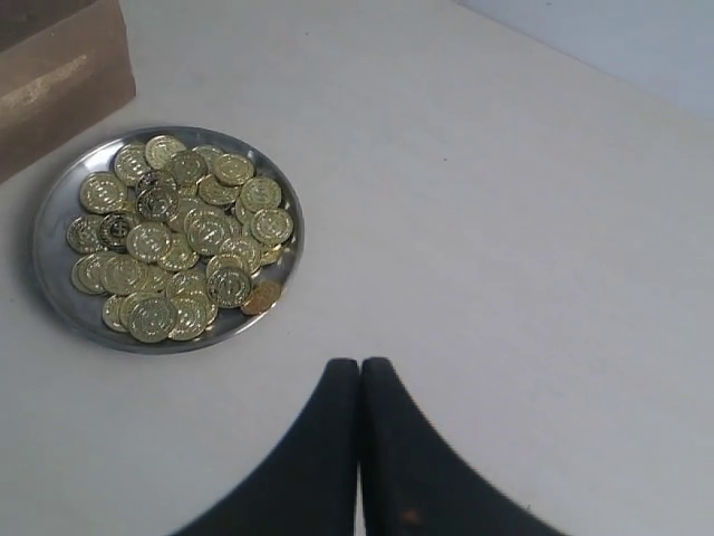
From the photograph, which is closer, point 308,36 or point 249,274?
point 249,274

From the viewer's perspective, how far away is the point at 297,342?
401 mm

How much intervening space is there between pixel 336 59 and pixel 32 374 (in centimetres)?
37.7

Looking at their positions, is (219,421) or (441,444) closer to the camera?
(441,444)

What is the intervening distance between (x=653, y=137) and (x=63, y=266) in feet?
1.835

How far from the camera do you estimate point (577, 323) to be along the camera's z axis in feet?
1.485

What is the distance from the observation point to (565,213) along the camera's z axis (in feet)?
1.658

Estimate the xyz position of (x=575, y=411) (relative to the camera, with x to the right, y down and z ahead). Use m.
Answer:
(0.165, 0.124, 0.416)

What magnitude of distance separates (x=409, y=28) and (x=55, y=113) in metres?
0.355

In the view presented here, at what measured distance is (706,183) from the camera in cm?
55.4

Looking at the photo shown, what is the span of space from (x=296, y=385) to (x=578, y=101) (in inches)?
16.45

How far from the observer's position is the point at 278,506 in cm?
6.6

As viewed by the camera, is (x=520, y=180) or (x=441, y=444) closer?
(x=441, y=444)

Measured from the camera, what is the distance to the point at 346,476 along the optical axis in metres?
0.074

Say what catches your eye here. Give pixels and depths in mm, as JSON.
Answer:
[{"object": "plate", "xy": [54, 213], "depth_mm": 413}]

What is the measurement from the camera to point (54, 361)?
365 mm

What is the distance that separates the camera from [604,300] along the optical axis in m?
0.468

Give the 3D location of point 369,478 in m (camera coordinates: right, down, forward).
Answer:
(0.002, 0.038, 0.090)
